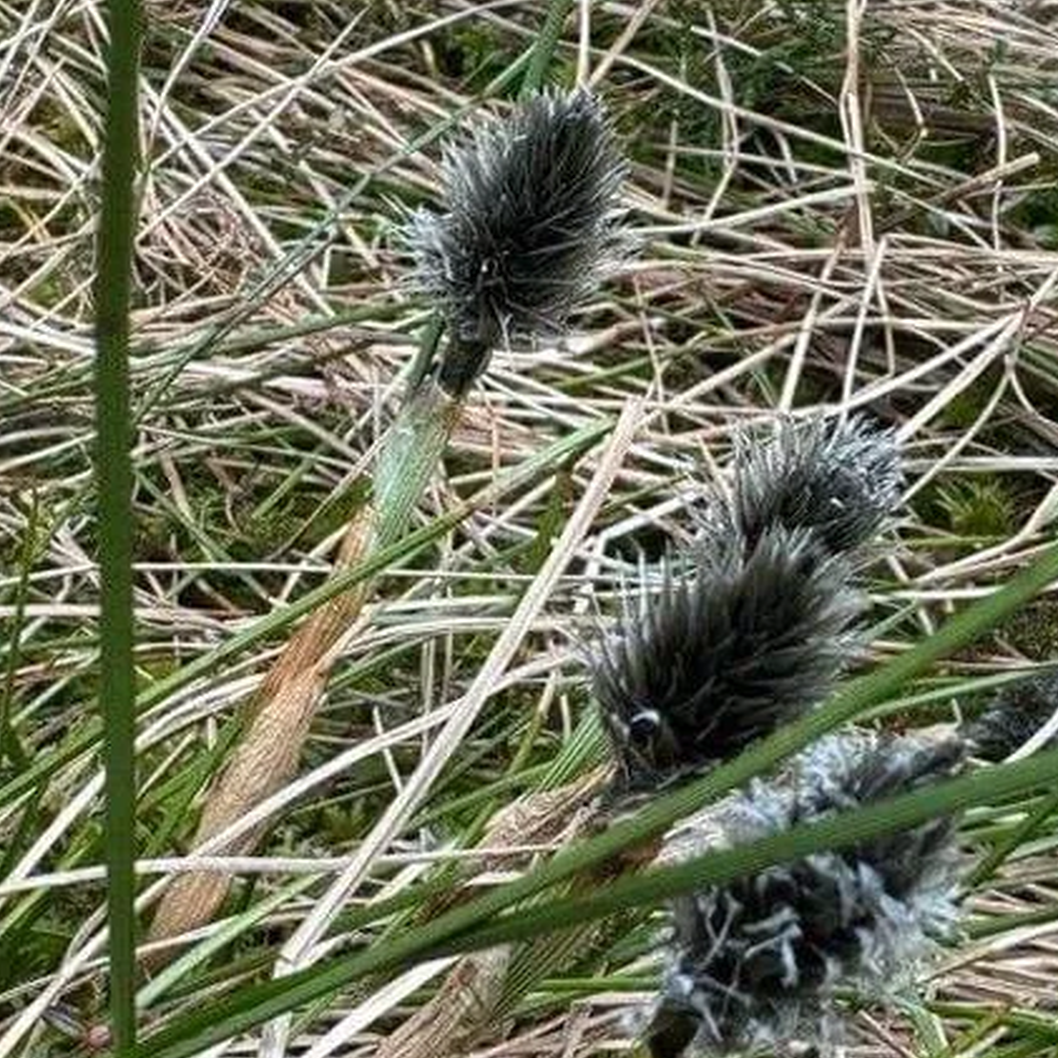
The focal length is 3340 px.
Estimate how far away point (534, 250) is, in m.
0.232
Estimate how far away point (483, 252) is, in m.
0.232
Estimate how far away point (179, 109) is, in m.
0.342
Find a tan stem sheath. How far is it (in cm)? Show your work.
Pixel: (265, 745)
Edge pixels: (162, 951), (368, 508)
Apparent size = √((368 − 162)² + (951 − 508)²) = 489 px
Physical size ≈ 3.5 cm
Distance from the camera = focal length × physical size ÷ apparent size = 3340 × 3.5 ÷ 489 = 23.9 cm
